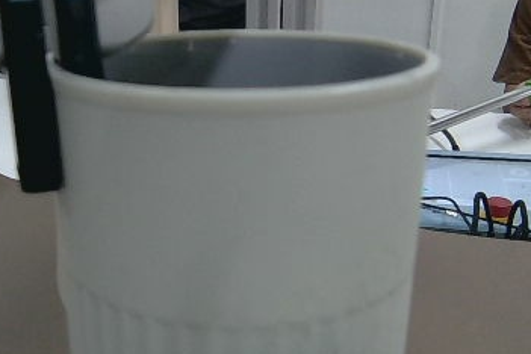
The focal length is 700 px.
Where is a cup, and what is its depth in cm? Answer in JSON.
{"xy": [241, 194], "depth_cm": 14.3}
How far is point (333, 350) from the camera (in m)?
0.16
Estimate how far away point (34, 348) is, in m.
0.51
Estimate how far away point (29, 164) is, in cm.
16.1
